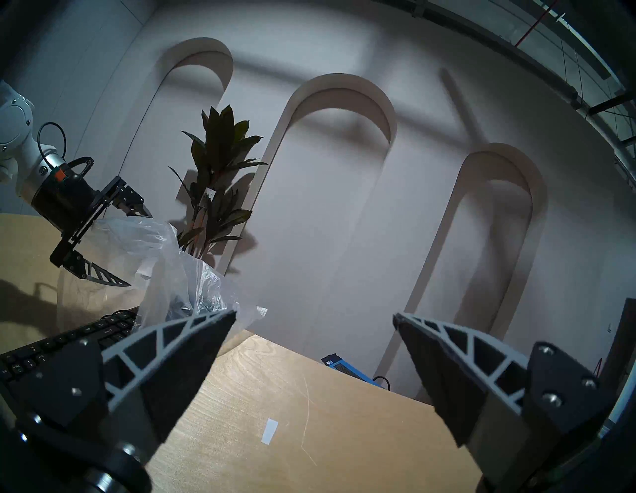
Seen from the camera, which is farther off, the surface at (399, 23) or the surface at (191, 413)?
A. the surface at (399, 23) B. the surface at (191, 413)
Answer: A.
Seen from the camera, which is farther off, the surface at (314, 124) or the surface at (101, 335)?
A. the surface at (314, 124) B. the surface at (101, 335)
Answer: A.
Seen from the camera, which is farther off, the surface at (355, 408) or the surface at (408, 232)?
A. the surface at (408, 232) B. the surface at (355, 408)
Answer: A.
Depth reading at the surface at (108, 104)?
A. 285 centimeters B. 170 centimeters
Answer: B.
